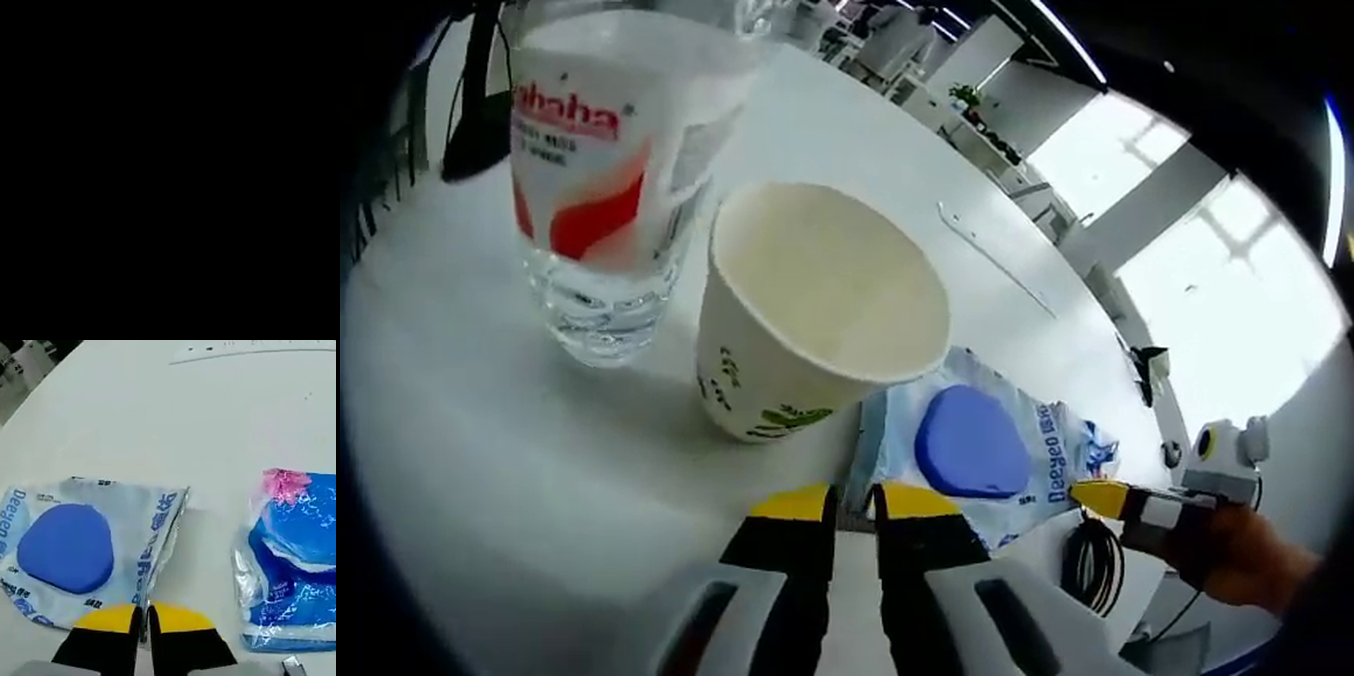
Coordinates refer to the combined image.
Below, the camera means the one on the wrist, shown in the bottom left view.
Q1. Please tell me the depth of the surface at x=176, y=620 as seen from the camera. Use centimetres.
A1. Approximately 9.3 centimeters

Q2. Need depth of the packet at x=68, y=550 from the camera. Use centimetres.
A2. Approximately 18.2 centimeters

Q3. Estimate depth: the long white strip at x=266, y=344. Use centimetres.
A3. Approximately 26.7 centimeters

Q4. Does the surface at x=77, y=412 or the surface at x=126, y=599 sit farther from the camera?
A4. The surface at x=77, y=412

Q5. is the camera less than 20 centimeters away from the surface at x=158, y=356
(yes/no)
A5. No

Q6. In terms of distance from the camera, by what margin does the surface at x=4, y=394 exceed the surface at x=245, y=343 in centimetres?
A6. Approximately 311.2 centimeters

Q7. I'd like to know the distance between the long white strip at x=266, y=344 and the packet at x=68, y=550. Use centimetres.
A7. Approximately 34.9 centimeters

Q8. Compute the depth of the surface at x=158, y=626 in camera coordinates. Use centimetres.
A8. Approximately 8.9 centimeters

